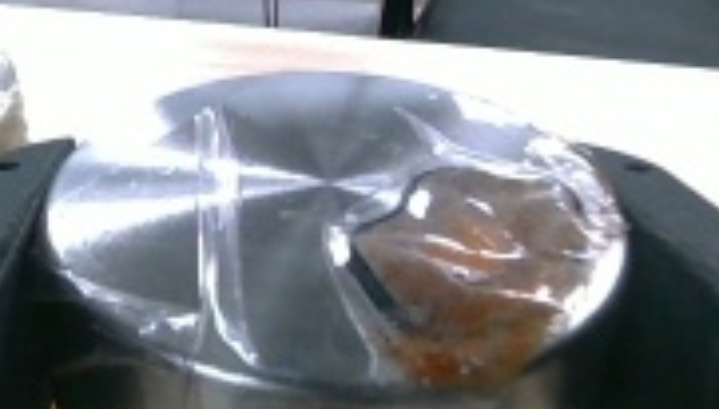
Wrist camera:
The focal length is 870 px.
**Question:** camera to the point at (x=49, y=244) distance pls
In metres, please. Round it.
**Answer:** Depth: 0.08 metres.

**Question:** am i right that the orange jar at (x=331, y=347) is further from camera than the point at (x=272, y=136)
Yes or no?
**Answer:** no

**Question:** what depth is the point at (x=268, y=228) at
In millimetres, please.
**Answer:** I'd say 80 millimetres.

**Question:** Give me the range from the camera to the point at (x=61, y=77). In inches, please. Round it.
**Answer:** The depth is 16 inches.

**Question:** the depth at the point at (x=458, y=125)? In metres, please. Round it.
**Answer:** Close to 0.10 metres.

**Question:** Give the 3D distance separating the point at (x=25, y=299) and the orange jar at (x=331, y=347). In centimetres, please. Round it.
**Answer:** Close to 3 centimetres.

